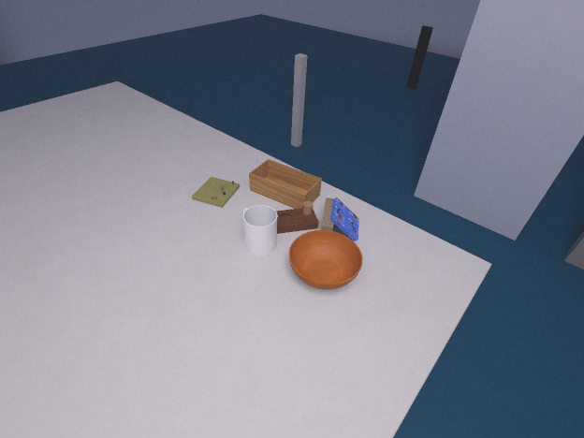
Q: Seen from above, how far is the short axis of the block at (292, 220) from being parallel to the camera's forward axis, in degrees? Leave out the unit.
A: 13
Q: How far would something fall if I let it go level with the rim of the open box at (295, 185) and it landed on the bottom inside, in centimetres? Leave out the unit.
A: 6.0
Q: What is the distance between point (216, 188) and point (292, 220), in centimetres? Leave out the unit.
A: 28.2
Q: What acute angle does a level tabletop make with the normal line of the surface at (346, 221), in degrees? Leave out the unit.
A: 49
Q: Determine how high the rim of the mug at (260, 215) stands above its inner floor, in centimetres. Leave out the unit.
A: 9.8
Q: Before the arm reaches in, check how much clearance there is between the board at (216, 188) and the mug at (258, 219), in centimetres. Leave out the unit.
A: 12.3
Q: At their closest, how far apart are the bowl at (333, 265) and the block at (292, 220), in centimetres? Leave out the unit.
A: 7.7
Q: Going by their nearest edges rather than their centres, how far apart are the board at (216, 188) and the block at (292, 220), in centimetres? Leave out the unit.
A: 14.1
